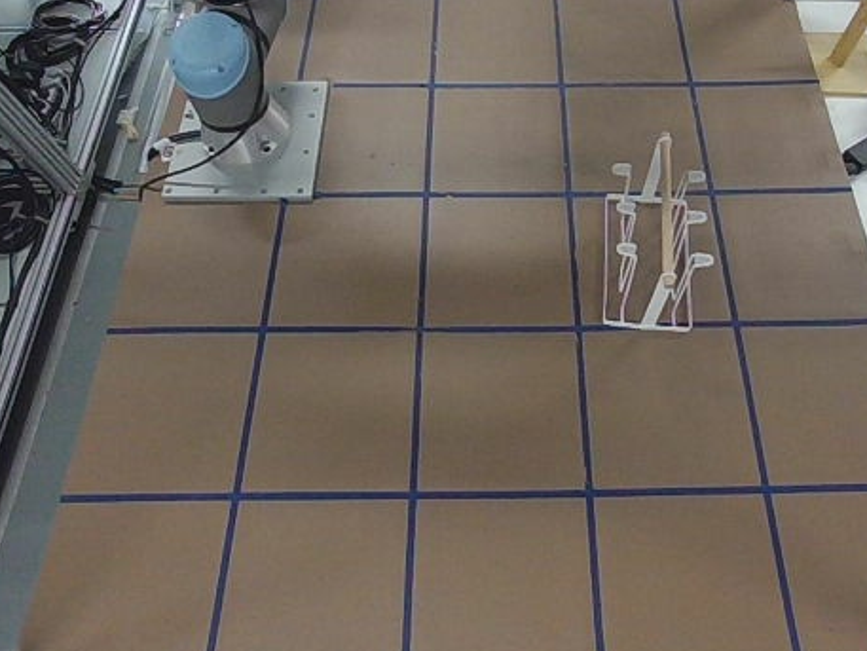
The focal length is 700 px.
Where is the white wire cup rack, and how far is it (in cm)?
(644, 264), 111.0 cm
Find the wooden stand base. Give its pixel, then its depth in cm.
(850, 59), 139.6 cm
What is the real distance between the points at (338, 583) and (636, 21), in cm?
109.9
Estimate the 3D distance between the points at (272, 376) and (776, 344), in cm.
75.0
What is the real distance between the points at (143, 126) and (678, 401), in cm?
194.5
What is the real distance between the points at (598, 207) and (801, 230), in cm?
33.1
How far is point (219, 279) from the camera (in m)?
1.10
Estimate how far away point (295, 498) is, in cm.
94.2
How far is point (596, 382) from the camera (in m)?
1.02
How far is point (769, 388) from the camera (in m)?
1.01
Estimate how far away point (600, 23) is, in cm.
138.0
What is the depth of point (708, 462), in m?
0.96
